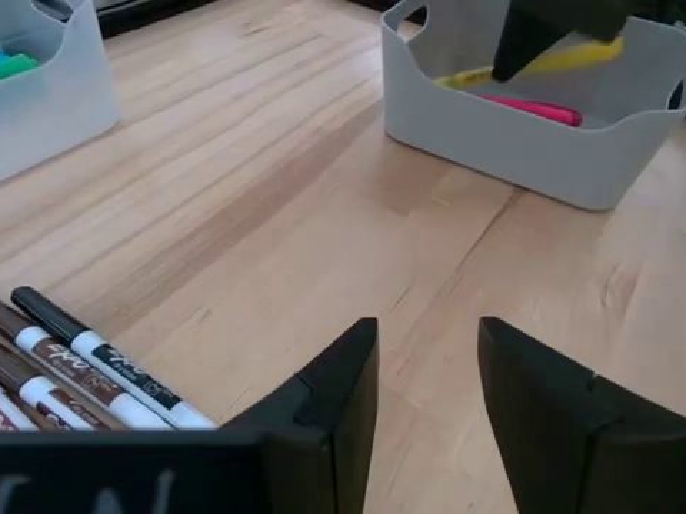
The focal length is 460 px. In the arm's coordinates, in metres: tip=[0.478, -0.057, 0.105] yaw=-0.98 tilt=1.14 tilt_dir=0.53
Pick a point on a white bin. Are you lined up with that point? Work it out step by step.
White bin: at (12, 122)
Where the gripper would land if lowered straight down: (379, 497)
Offset right in the picture: about -0.226 m
Offset up in the picture: about 0.187 m
Picture right, in the arm's axes = (cos(yaw), sin(yaw)) = (cos(-0.98), sin(-0.98)) = (0.557, -0.830)
Picture up, in the arm's axes = (-sin(yaw), cos(yaw)) = (0.830, 0.557)
Move = offset right * picture right + offset up * picture up = -0.226 * (0.557, -0.830) + 0.187 * (0.830, 0.557) = (0.029, 0.292) m
New position = tip + move = (0.478, -0.057) + (0.029, 0.292) = (0.507, 0.235) m
Length of the move = sqrt(0.029^2 + 0.292^2) = 0.293 m
Lined up (within 0.02 m)? 0.293 >= 0.02, so no
